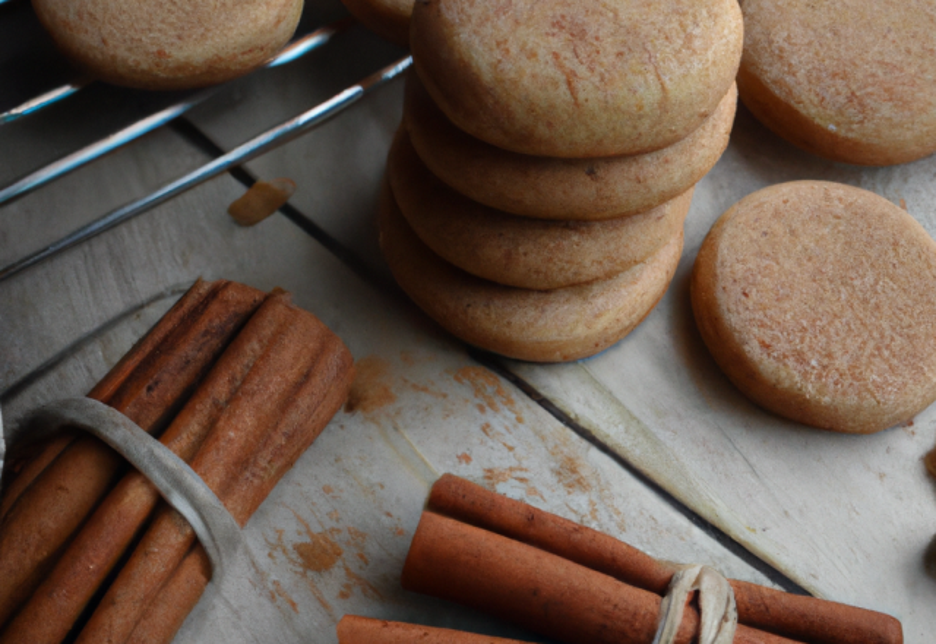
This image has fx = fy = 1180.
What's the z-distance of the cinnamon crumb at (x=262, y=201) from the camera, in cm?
23.9 cm

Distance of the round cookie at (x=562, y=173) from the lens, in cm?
18.9 cm

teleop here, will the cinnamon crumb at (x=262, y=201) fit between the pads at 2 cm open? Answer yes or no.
yes

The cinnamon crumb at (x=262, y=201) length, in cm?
1.4 cm

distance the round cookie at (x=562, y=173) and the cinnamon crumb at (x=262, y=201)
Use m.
0.075 m

